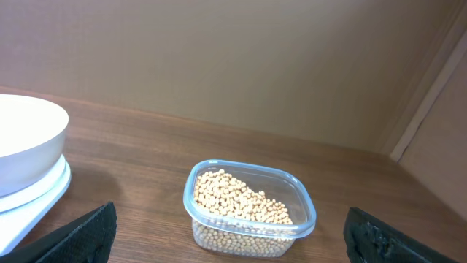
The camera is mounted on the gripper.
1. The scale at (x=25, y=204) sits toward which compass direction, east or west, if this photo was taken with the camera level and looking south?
East.
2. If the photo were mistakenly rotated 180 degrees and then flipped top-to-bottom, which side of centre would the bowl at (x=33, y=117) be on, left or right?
Right.
